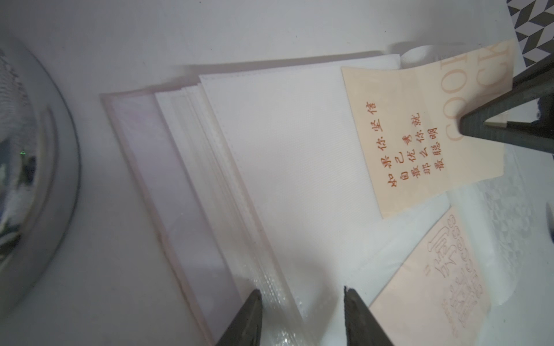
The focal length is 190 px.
viewer distance to the point at (342, 79) = 145 mm.
front-most of the point at (321, 189), the point at (81, 219) = The point at (81, 219).
the point at (110, 321) z distance from camera = 84 mm.
the point at (106, 166) distance to camera = 88 mm.
the point at (205, 282) distance to camera = 100 mm.
sensor-to-point at (83, 105) distance = 88 mm.
straight-line distance the point at (321, 189) to the point at (205, 282) = 81 mm.
